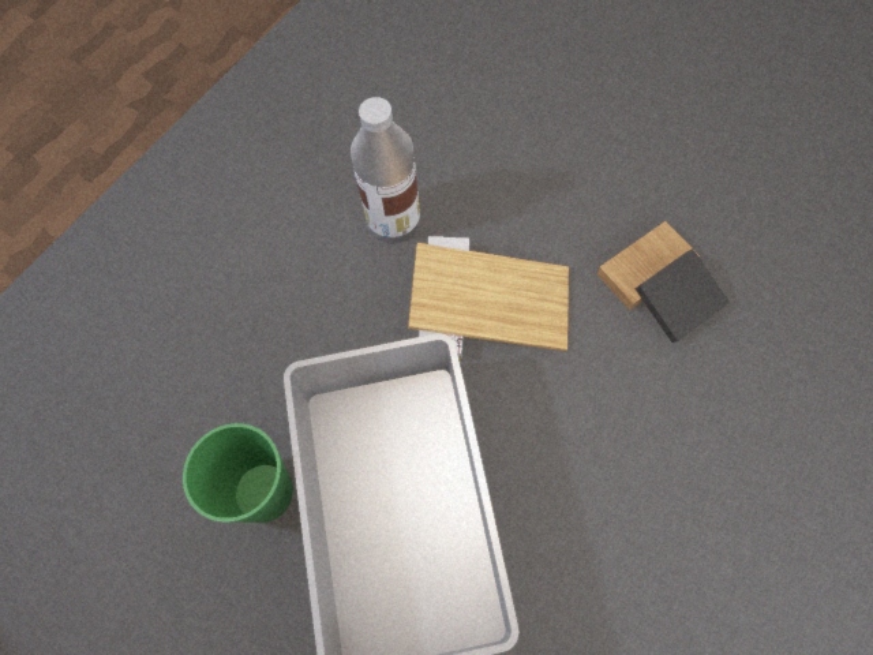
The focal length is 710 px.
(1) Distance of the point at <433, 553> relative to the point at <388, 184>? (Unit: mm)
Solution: 366
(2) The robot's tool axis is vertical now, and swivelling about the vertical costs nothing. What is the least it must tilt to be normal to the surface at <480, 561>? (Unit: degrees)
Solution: 0
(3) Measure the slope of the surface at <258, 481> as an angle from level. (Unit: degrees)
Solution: 0
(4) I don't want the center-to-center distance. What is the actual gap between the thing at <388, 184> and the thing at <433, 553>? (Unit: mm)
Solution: 159
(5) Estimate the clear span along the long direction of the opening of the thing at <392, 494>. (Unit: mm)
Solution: 270
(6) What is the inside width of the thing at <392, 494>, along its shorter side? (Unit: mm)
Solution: 152
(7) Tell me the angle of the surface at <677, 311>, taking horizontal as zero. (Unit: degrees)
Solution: 19
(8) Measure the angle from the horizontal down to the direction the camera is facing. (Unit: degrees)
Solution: 67
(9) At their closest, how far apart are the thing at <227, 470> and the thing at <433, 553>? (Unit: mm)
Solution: 11
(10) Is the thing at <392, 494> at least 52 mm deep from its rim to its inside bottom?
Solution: yes
